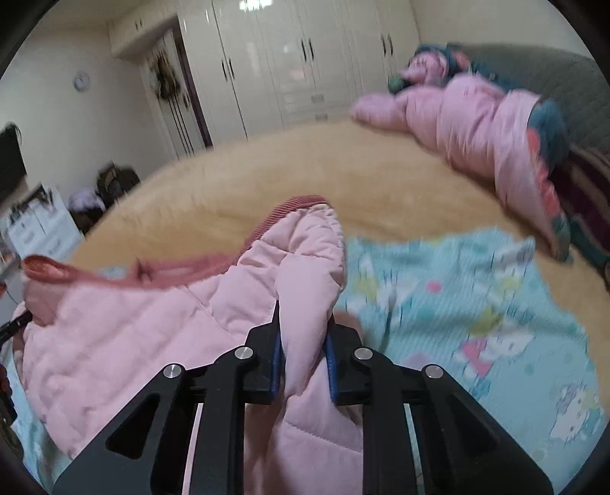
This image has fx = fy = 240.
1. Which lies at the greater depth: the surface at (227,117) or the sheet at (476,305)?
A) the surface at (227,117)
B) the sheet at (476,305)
A)
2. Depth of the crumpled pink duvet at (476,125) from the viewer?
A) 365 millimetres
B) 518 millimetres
A)
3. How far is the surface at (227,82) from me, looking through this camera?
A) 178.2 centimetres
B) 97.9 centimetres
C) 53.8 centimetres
A)
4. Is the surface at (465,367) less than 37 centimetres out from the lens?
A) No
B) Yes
B)
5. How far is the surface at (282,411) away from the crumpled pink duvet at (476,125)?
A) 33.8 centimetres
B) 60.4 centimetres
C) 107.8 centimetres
B)
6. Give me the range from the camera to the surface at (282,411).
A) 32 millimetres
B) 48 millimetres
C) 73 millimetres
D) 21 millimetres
C)
